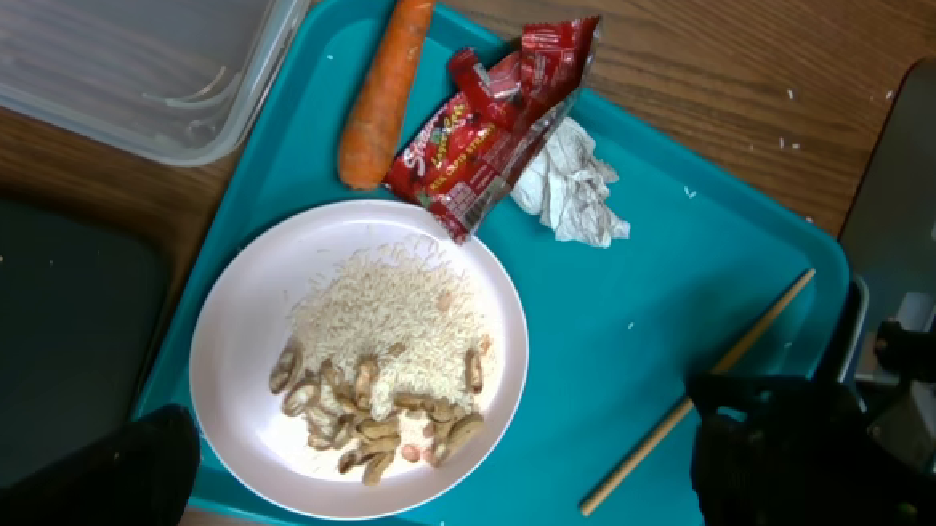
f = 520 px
Is the crumpled paper ball less than 4 inches away from the gripper tips or not? True or false? Answer: false
For this image, determine the depth of the red wrapper. Answer: The red wrapper sits about 11.0 inches away.
does the gripper need to shift right to line up with the orange carrot
True or false? Answer: false
Tell me whether the jaws would still fall short of the white plate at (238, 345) once pushed 9.9 inches along their axis. True or false? Answer: false
Give the two-axis move, ignoring depth, that centers the gripper on the red wrapper. Answer: 0.8 inches to the right and 0.6 inches up.
